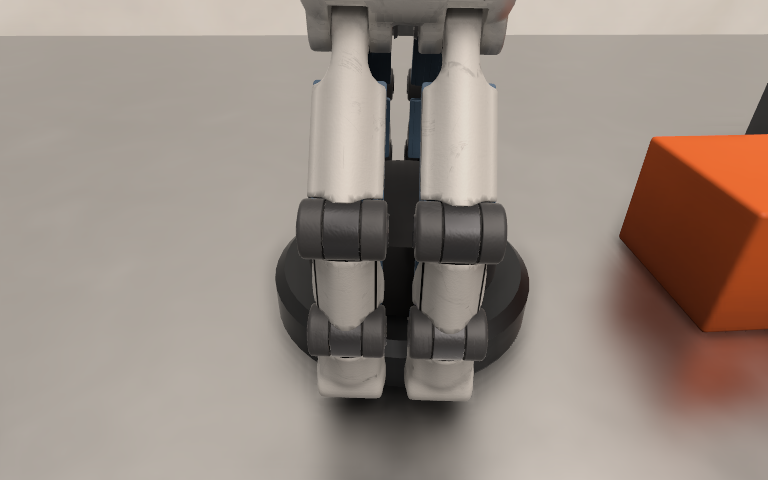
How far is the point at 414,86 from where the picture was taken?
8.76 inches

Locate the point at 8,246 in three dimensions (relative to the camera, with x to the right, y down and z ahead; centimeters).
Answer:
(-18.1, 0.3, 23.7)

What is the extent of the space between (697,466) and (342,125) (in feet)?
0.471

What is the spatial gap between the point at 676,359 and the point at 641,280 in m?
0.048

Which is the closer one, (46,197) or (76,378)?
(76,378)

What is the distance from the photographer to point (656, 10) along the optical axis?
117.6 centimetres

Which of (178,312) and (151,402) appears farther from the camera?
(178,312)

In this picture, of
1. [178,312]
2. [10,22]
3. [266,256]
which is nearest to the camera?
[178,312]

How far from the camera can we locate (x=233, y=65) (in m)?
0.521

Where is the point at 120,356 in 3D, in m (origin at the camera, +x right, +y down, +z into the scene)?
(-0.096, 0.043, 0.180)

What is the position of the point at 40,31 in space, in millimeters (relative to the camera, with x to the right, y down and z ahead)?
(-762, -463, 1091)

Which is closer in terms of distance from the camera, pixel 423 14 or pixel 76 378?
pixel 423 14

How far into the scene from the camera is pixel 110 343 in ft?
0.607

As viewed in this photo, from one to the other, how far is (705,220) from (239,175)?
24.4cm

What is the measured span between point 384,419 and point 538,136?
272mm

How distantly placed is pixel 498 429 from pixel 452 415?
1.5 cm

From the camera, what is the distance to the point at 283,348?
184mm

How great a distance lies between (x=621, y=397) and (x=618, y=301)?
54 millimetres

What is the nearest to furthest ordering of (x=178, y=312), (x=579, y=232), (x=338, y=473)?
(x=338, y=473)
(x=178, y=312)
(x=579, y=232)

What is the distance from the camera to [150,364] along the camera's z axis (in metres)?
0.177

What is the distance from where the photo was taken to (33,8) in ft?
3.495

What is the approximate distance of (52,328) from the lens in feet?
0.627

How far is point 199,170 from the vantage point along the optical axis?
1.015 ft
